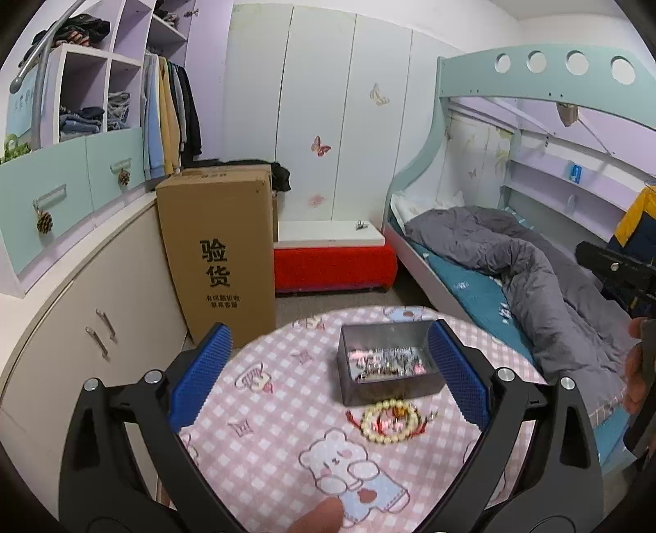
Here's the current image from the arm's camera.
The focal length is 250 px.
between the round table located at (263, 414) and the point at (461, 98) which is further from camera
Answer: the point at (461, 98)
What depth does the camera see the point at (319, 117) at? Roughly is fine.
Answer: 137 cm
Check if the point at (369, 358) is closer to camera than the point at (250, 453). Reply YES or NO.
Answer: NO
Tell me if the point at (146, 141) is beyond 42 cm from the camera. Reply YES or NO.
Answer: YES
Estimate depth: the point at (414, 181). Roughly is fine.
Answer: 165 cm
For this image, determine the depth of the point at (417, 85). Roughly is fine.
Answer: 134 cm
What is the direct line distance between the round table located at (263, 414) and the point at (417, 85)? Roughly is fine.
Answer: 183 cm
